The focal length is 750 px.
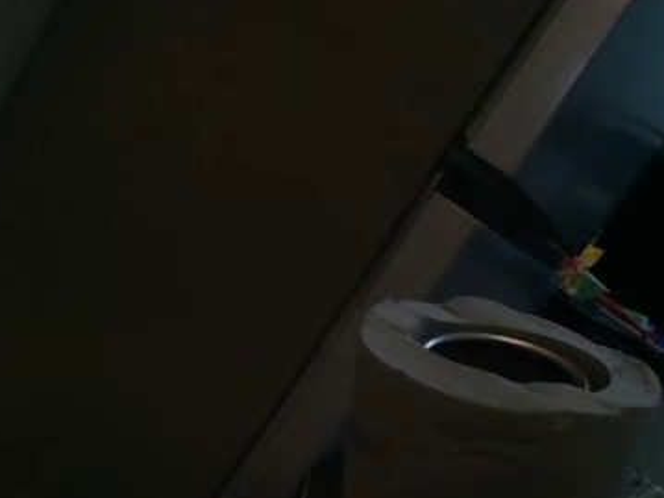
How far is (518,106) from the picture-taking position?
626 mm

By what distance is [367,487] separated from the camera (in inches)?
2.48

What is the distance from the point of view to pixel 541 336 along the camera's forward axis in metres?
0.076

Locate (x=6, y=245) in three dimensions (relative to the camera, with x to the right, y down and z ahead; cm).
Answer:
(-38.4, -0.3, 88.9)

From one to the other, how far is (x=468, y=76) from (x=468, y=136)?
0.170ft

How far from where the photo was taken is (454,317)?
83 mm

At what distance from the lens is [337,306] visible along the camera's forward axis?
680 mm

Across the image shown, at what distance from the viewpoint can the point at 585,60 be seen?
0.622 meters

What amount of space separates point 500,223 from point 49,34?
1.913ft

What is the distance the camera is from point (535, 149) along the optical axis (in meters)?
0.633

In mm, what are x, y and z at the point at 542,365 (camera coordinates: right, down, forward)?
(21, 12, 73)

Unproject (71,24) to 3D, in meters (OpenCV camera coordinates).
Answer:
(-0.301, -0.257, 0.889)

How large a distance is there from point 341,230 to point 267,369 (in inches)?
5.97

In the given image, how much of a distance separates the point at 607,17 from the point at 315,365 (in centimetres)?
39.1

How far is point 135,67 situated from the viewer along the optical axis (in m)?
0.833

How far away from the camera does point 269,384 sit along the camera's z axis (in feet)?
2.324
